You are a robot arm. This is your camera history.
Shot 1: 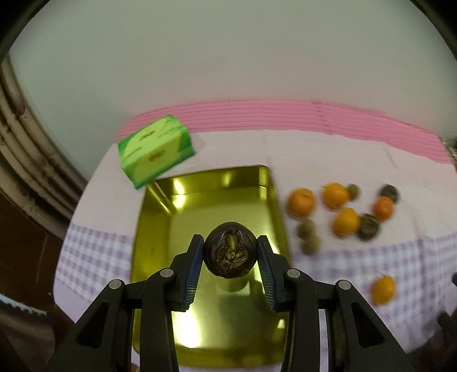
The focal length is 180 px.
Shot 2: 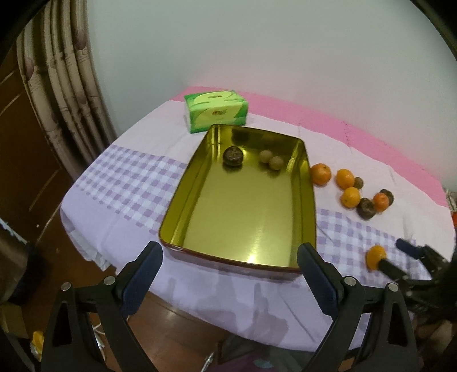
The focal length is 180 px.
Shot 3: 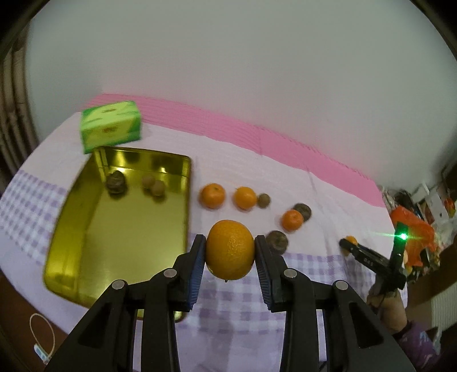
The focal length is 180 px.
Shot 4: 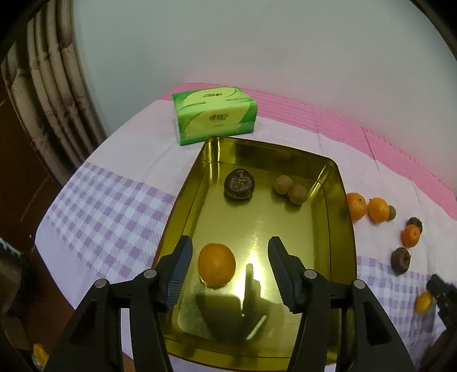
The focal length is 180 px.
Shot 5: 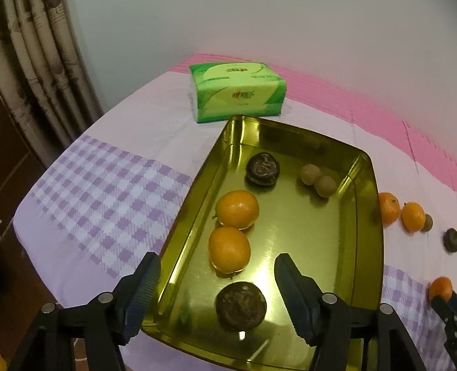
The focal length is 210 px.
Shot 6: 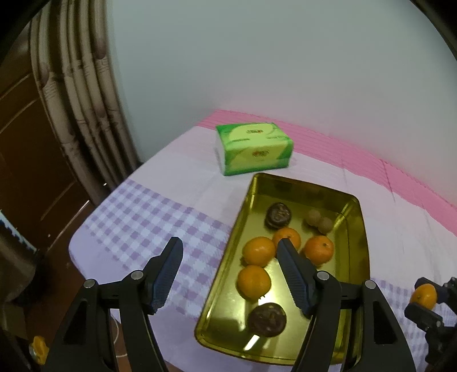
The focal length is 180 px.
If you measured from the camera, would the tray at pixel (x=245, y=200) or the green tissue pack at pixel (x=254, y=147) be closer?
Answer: tray
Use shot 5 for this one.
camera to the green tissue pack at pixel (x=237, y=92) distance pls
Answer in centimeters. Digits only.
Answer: 27.3
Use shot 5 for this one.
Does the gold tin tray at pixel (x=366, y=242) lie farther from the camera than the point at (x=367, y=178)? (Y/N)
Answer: N
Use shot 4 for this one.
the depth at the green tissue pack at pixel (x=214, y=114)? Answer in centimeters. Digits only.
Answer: 25.1
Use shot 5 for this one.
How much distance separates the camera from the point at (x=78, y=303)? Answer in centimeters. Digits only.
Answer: 14.5
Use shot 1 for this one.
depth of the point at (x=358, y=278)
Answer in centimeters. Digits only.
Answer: 16.3
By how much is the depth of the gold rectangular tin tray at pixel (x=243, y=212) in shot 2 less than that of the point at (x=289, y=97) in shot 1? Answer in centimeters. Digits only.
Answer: 15.5
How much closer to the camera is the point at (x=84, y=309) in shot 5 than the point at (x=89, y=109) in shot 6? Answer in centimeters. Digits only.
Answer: 55.7
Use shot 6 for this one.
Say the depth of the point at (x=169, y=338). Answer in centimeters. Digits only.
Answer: 14.3
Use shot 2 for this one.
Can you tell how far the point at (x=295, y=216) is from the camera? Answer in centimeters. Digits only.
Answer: 25.1
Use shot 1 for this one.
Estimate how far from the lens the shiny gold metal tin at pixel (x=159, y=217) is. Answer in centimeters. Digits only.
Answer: 25.1
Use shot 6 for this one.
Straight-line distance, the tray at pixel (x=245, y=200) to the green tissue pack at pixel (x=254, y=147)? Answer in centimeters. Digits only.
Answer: 11.4
